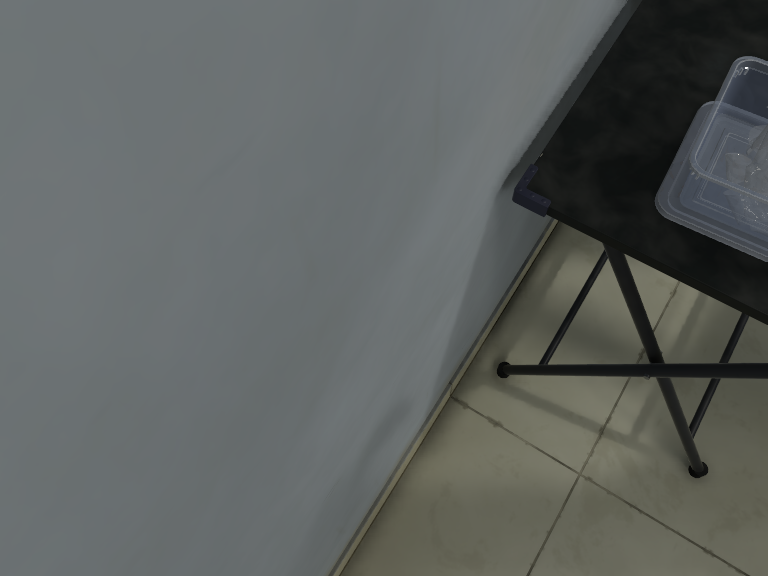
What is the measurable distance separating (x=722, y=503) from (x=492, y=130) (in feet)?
3.53

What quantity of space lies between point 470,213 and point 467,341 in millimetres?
599

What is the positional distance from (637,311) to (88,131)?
0.91 meters

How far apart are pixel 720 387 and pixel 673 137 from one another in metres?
0.83

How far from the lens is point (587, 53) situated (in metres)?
0.87

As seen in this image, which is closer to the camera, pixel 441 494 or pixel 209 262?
pixel 209 262

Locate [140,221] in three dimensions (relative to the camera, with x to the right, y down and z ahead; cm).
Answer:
(-8.8, -2.4, 24.1)

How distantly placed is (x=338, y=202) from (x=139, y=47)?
199 millimetres

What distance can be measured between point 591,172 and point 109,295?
0.65 metres

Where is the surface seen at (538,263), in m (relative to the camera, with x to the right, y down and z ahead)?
(0.363, -0.058, 1.570)

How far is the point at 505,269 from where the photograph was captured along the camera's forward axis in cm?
125.1

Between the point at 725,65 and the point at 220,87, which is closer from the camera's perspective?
the point at 220,87

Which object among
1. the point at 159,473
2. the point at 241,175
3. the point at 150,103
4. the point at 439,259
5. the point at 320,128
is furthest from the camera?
the point at 439,259

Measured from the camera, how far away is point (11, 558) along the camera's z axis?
277 mm

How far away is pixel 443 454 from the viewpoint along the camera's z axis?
4.567 ft

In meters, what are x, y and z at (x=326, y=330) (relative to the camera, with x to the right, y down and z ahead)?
(-0.042, 0.031, 0.492)

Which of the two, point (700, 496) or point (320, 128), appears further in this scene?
point (700, 496)

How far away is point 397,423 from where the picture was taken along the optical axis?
3.382 ft

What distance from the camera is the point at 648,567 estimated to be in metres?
1.29

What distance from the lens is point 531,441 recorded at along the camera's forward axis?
1397mm

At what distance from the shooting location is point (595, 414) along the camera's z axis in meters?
1.42

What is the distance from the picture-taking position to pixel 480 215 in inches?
30.83

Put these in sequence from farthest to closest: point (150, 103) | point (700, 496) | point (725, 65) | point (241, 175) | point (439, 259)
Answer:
1. point (700, 496)
2. point (725, 65)
3. point (439, 259)
4. point (241, 175)
5. point (150, 103)
